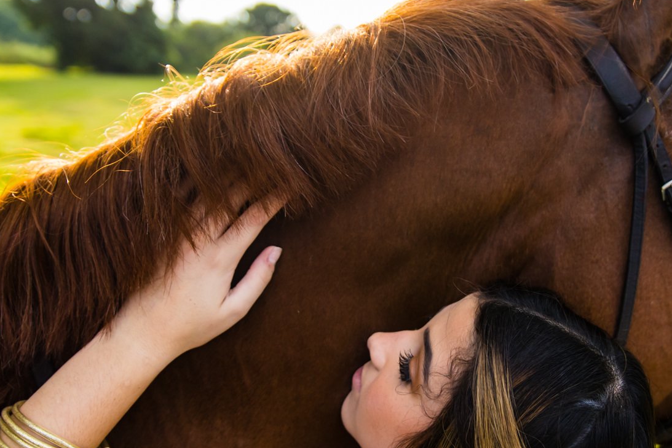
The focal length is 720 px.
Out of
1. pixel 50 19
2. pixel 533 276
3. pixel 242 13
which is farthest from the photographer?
pixel 50 19

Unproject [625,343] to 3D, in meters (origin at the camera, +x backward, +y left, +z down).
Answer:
(-1.57, -0.66, 0.27)

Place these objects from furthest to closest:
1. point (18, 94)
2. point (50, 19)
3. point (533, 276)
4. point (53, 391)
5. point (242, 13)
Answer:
point (50, 19) > point (18, 94) > point (242, 13) > point (533, 276) > point (53, 391)

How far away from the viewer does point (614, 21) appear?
146cm

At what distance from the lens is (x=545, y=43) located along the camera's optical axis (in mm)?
1409

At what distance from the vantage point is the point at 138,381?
4.21ft

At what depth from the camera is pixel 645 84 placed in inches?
57.7

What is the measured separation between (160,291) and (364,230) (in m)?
0.39

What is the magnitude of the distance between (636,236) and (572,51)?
41 cm

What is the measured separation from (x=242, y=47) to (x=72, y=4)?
44.1 meters

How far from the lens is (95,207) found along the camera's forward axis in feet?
4.50

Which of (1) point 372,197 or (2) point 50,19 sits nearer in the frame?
(1) point 372,197

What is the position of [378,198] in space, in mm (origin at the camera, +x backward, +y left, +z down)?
(-1402, -84, -48)

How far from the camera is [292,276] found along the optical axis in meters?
1.43

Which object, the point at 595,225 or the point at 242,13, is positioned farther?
the point at 242,13

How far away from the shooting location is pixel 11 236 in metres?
1.40

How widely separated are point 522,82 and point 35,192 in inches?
37.9

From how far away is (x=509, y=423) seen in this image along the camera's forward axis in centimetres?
132

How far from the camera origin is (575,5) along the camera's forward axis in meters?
1.51

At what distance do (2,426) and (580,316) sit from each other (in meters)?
1.10

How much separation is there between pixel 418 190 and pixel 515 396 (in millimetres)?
441

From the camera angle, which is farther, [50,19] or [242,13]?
[50,19]

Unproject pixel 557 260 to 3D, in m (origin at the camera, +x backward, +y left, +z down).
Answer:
(-1.47, -0.47, 0.08)
